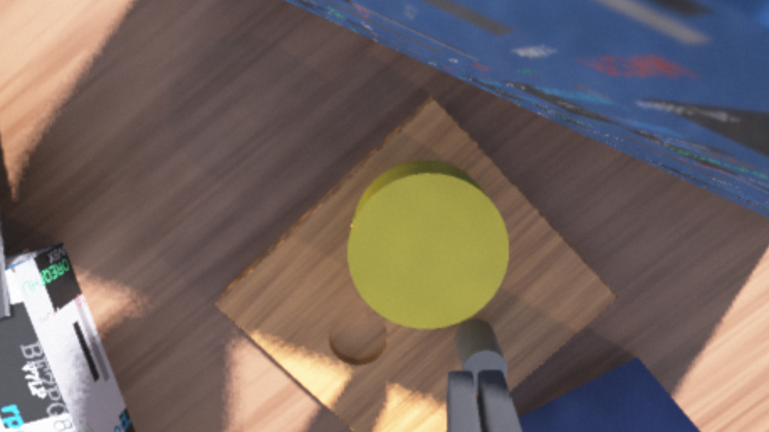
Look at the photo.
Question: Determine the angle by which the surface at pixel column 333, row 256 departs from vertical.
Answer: 90 degrees

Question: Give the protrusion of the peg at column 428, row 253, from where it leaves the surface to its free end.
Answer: 2.0 cm

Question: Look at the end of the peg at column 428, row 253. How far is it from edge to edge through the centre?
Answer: 4.0 cm

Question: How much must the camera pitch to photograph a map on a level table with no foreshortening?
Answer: 15 degrees

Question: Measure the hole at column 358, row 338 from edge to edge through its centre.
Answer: 1.7 cm

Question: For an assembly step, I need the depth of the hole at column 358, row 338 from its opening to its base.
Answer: 0.4 cm

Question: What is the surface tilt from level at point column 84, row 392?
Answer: 90 degrees

